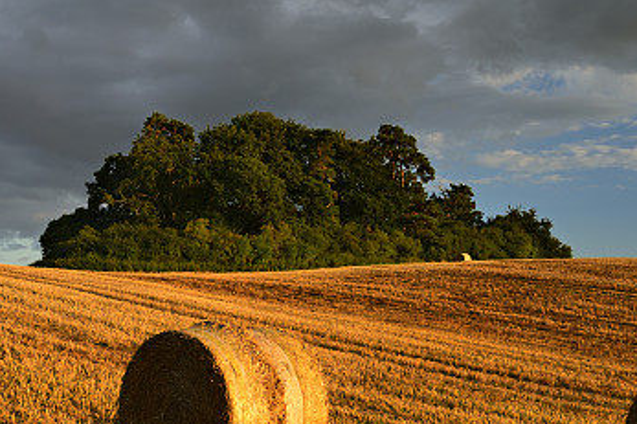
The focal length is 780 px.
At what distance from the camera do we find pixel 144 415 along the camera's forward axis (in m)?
7.34

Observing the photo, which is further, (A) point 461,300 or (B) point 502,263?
(B) point 502,263

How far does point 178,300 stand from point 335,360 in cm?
1163

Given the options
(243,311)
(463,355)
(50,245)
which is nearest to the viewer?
(463,355)

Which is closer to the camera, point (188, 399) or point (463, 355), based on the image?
point (188, 399)

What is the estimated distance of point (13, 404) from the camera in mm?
9669

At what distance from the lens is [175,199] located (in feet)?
188

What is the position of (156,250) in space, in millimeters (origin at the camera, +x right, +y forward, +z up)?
(-10464, 50959, -2614)

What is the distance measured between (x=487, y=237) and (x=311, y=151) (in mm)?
17542

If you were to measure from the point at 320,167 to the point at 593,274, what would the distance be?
32996 millimetres

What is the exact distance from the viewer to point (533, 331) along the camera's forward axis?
81.6 feet

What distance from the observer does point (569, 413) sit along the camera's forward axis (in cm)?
1209

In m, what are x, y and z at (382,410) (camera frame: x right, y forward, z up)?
(0.95, 11.20, -2.92)

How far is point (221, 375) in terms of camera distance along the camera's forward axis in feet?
22.5

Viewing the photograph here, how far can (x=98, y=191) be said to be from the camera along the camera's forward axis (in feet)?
197

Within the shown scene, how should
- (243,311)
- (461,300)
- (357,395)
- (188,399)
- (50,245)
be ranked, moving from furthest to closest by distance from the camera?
(50,245) > (461,300) > (243,311) > (357,395) > (188,399)

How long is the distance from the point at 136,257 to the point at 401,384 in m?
39.0

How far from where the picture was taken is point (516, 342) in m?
23.3

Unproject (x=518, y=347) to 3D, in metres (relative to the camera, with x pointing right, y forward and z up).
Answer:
(5.69, 21.78, -3.88)

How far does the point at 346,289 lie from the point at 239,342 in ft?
86.8

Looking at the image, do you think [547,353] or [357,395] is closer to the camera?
[357,395]

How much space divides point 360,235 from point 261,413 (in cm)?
5518

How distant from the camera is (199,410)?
22.7ft
